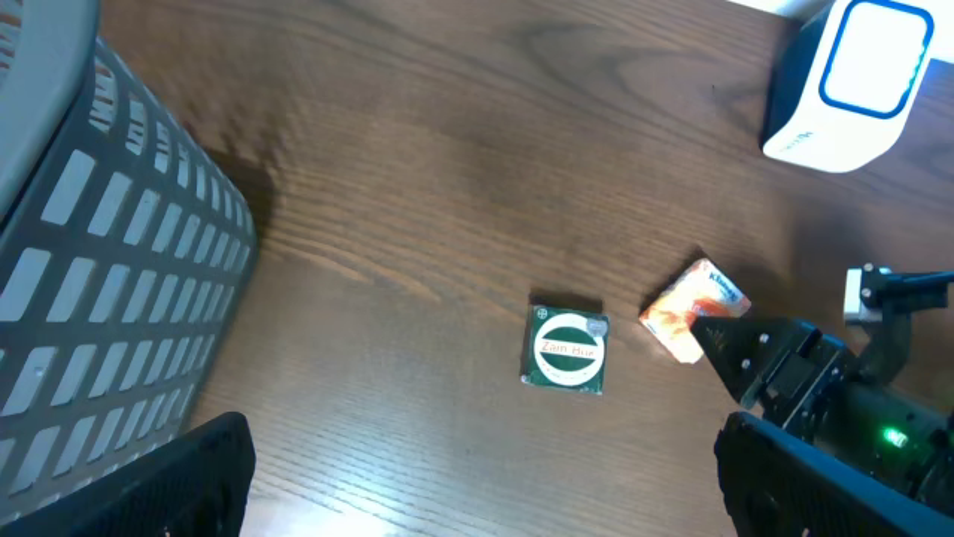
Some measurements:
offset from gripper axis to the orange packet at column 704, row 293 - 18.4cm right, 11.9cm down
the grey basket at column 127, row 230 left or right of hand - Left
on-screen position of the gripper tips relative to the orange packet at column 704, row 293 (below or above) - Below
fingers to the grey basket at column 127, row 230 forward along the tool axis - 12.1cm
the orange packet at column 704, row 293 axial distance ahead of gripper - 27.6cm
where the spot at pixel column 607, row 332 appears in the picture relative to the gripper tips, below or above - Above
